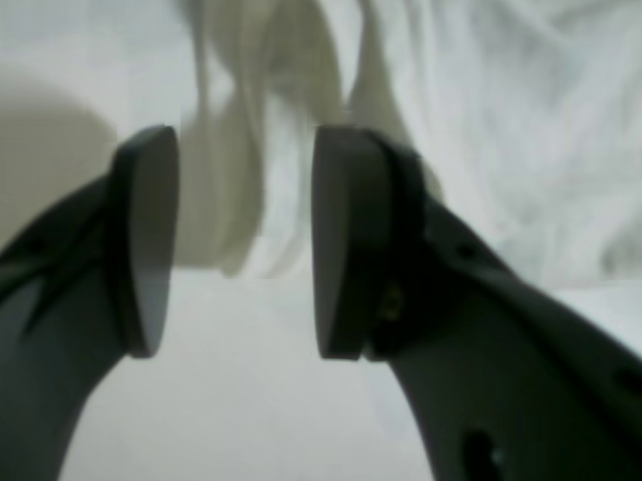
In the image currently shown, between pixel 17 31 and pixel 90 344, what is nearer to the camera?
pixel 90 344

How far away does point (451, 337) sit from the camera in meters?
0.08

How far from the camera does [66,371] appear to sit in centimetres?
8.0

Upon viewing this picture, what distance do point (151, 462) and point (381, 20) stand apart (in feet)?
0.49

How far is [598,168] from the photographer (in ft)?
0.69

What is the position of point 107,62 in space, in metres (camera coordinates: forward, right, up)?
(0.145, -0.062, 0.051)

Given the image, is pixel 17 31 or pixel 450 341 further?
pixel 17 31

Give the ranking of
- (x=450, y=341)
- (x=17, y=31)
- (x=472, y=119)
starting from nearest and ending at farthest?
(x=450, y=341) → (x=17, y=31) → (x=472, y=119)

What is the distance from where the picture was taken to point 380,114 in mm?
174

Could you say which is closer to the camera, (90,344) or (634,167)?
(90,344)

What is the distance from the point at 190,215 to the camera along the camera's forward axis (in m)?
0.15

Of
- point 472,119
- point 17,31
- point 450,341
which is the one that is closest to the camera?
point 450,341

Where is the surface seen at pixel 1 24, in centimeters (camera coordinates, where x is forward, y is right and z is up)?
(13.6, -8.9, 6.0)

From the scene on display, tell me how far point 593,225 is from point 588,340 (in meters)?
0.15

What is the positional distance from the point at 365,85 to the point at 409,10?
0.04 metres

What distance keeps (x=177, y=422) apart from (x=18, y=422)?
79 mm

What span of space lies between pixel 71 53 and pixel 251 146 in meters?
0.06

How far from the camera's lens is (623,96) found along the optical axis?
21.2cm

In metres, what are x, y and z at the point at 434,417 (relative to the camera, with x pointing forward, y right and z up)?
(0.090, 0.017, -0.028)

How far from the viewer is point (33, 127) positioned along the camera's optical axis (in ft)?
0.45

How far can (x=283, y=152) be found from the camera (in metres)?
0.16

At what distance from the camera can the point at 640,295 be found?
21.3 cm
